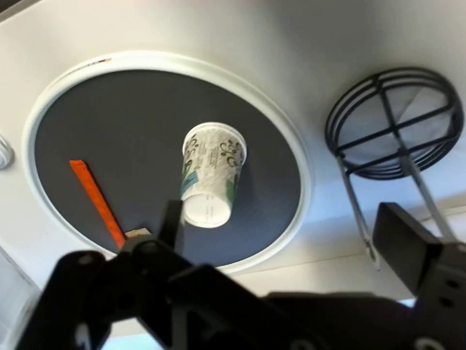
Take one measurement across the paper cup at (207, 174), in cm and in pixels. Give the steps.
Physical size: about 7.2 cm
Endpoints: (182, 174), (239, 176)
Apparent size = sqrt((239 - 182)^2 + (176 - 174)^2) = 57 px
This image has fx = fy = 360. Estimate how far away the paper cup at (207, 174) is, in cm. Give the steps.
Depth = focal length * physical size / apparent size = 360 * 7.2 / 57 = 45.5 cm
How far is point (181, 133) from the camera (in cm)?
50.0
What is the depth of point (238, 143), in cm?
48.2
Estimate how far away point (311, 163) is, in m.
0.533
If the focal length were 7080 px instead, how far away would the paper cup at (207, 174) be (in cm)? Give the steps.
Depth = focal length * physical size / apparent size = 7080 * 7.2 / 57 = 894.3 cm
